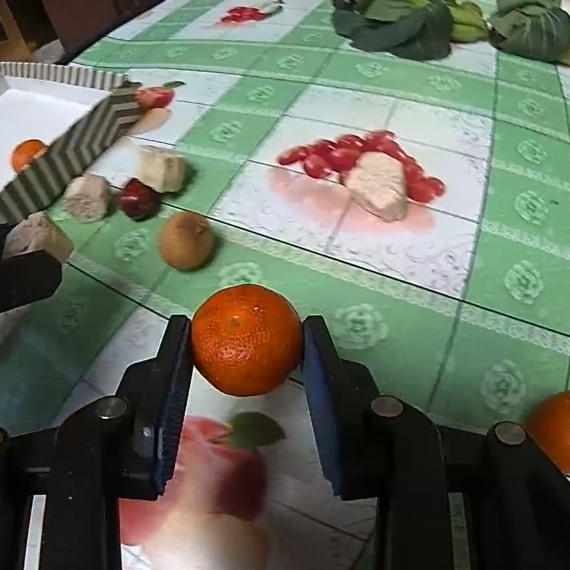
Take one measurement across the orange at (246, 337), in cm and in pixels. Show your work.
Real size: about 3.2 cm
Opposite edges: (239, 285), (254, 394)
Size in the image = sqrt((254 - 239)^2 + (394 - 285)^2) = 110 px
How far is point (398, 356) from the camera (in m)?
0.154
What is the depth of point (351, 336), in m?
0.165
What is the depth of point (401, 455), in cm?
6.2
